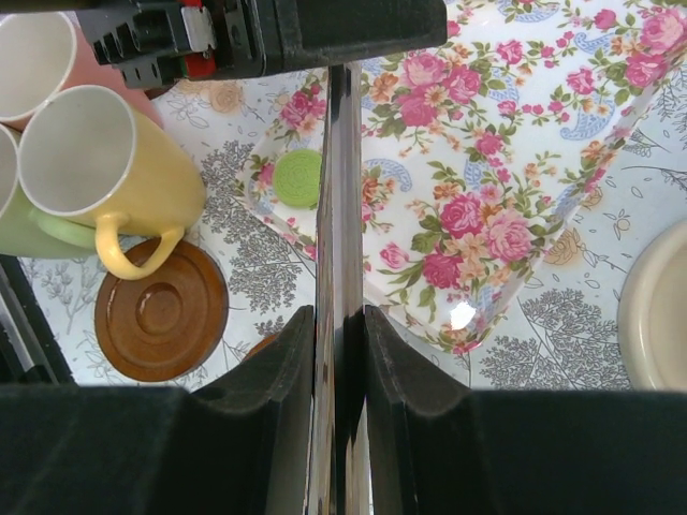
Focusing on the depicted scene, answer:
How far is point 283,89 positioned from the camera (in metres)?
0.342

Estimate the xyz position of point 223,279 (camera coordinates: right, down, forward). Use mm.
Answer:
(-91, 13, 321)

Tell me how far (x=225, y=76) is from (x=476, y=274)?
21.4 cm

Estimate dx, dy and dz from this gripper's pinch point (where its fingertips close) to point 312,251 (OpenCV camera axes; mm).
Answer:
(-20, -27, 145)

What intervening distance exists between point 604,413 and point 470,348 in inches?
9.35

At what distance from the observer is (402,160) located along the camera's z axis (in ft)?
1.003

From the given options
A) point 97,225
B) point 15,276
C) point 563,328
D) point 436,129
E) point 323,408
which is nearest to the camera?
point 323,408

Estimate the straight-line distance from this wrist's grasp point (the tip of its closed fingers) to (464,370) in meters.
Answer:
0.157

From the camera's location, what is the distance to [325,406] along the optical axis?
11.8 cm

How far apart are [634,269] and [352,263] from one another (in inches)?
8.54

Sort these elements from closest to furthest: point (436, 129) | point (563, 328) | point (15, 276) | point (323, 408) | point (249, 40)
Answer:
1. point (249, 40)
2. point (323, 408)
3. point (563, 328)
4. point (436, 129)
5. point (15, 276)

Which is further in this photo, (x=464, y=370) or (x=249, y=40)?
(x=464, y=370)

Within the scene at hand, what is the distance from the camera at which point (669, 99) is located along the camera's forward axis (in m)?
0.278

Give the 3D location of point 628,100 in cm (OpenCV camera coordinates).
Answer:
(19.2, -10.9, 28.1)

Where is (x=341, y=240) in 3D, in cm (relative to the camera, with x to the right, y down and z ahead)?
(-0.1, -0.7, 13.5)

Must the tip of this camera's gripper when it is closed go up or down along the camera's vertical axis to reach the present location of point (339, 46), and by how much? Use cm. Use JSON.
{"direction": "up", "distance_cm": 7.8}

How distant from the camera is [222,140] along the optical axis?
345 millimetres

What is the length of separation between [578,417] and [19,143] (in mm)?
334

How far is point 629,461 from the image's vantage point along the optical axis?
3.1cm

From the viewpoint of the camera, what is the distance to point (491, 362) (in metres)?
0.272

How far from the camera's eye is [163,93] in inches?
14.43

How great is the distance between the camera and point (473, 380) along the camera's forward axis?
0.272 m

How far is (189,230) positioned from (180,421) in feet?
1.055

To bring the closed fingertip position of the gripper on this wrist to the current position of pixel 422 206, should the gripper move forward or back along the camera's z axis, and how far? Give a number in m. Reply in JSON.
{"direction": "forward", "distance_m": 0.147}

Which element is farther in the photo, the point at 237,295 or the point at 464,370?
the point at 237,295

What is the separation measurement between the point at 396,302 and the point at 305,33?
0.207m

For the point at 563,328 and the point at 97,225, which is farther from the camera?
the point at 563,328
